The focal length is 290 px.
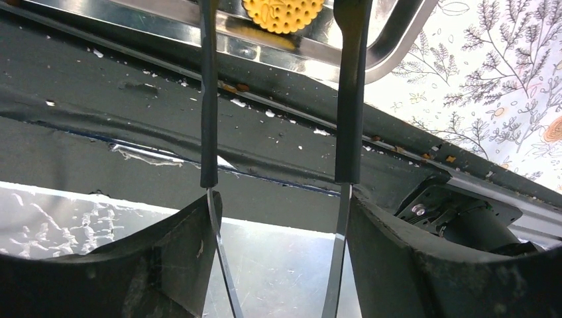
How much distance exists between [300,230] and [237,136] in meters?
0.145

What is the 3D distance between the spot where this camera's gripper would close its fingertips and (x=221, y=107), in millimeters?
91

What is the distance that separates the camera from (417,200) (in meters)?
0.316

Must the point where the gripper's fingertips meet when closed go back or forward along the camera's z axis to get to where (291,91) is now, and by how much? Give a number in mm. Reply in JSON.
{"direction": "forward", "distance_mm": 64}

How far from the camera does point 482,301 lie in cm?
5.0

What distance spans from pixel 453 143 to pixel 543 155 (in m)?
0.139

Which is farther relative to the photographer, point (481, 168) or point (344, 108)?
point (481, 168)

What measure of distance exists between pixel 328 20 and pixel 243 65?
6.2 cm

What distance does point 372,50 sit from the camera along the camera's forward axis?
0.641ft

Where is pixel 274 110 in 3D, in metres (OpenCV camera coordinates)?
(-0.007, -0.040, 0.219)

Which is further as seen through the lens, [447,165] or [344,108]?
[447,165]

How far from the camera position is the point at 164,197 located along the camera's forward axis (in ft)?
0.804

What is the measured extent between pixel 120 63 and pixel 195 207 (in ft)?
0.377

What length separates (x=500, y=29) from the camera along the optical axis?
0.682ft

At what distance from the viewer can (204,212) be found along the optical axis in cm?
11.8

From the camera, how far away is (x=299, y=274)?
1.270 feet

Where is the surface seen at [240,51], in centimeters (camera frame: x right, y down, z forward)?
(-2.6, -6.6, 17.1)

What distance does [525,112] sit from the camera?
0.886ft

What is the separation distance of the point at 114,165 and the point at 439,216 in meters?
0.346

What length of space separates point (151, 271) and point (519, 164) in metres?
0.396

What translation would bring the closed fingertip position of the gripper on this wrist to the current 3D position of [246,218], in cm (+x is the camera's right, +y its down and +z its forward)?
(-3.6, 3.7, 13.5)

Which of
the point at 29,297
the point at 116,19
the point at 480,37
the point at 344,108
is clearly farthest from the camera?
the point at 480,37

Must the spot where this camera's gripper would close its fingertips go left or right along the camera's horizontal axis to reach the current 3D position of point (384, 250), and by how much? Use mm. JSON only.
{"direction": "right", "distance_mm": 32}

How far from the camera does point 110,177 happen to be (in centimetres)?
22.1

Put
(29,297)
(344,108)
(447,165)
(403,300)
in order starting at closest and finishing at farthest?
(29,297) → (403,300) → (344,108) → (447,165)

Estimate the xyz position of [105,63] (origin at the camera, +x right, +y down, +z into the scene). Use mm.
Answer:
(-107, -59, 170)

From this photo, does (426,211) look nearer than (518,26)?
No
